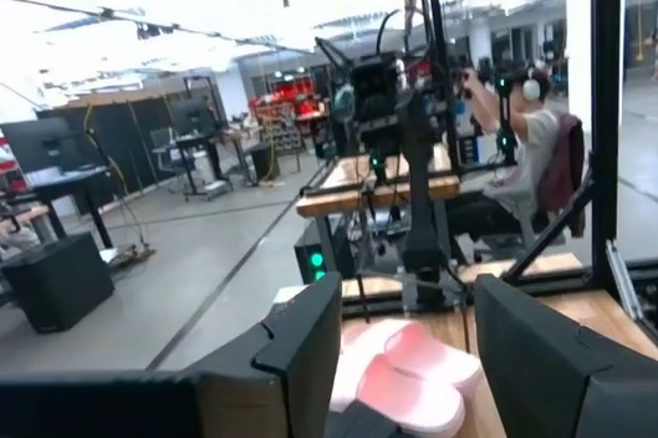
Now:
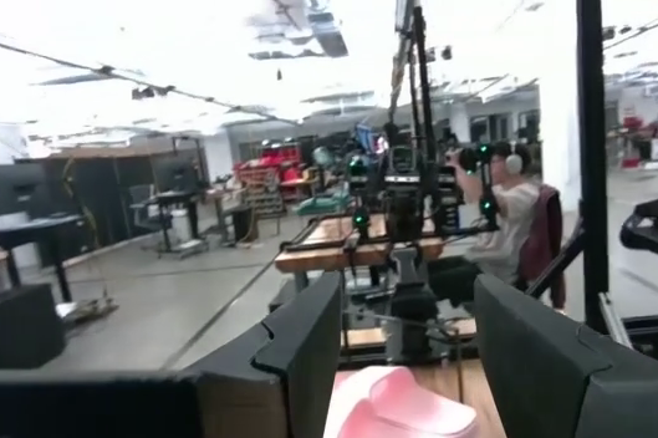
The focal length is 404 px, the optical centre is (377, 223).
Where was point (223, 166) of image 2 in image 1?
[238, 103]
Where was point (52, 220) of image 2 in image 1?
[83, 173]
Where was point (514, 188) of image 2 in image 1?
[533, 115]
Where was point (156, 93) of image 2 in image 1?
[161, 32]
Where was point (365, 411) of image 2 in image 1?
[380, 364]
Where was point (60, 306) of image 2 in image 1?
[103, 252]
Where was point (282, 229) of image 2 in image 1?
[302, 165]
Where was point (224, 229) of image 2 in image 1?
[246, 169]
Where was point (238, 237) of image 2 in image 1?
[259, 176]
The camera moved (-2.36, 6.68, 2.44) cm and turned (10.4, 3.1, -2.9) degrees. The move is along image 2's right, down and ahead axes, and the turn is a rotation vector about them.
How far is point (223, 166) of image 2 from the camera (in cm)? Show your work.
In image 1: (238, 103)
Lens distortion: small
Without the rotation = (238, 103) rotated by (-10.4, -3.1, 2.9) degrees = (223, 171)
Disparity in y = 171 - 166 = 5 px, too small to triangulate
Estimated depth: about 551.2 cm
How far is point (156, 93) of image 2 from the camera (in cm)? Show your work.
In image 1: (161, 32)
Lens distortion: small
Without the rotation = (161, 32) rotated by (-10.4, -3.1, 2.9) degrees = (156, 101)
Disparity in y = 101 - 93 = 8 px, too small to triangulate
Estimated depth: about 506.9 cm
